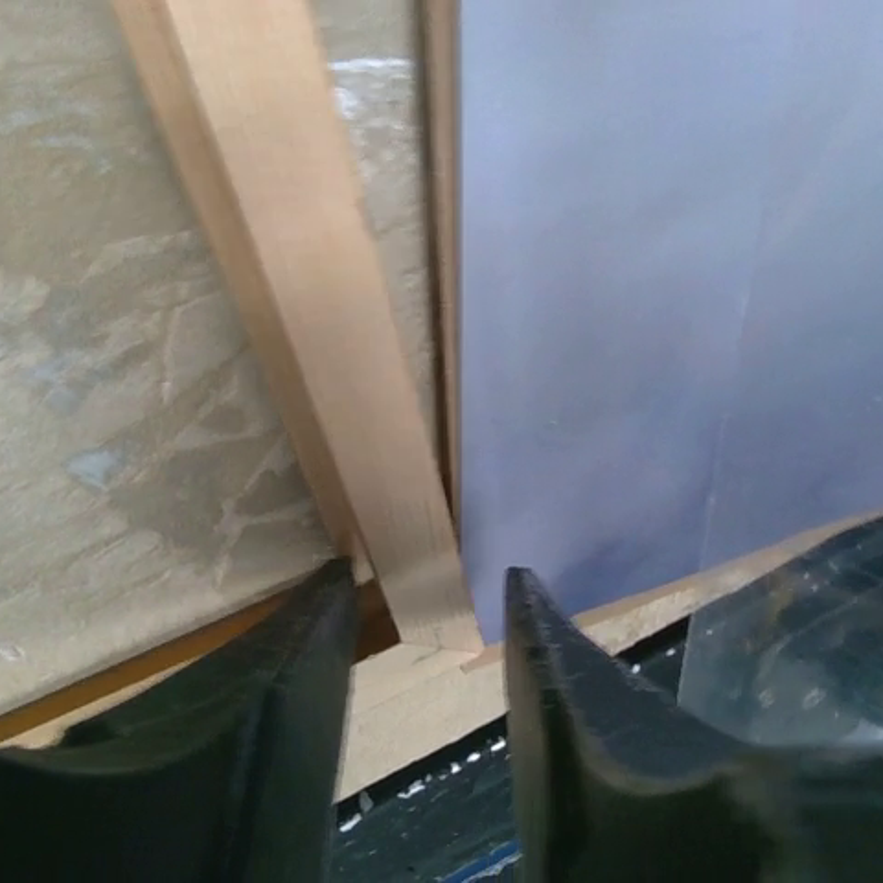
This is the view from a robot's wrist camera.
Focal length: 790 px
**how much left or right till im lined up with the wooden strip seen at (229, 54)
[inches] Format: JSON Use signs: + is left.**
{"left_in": 0.8}

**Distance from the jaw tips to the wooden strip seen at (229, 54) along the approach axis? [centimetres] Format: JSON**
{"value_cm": 1.6}

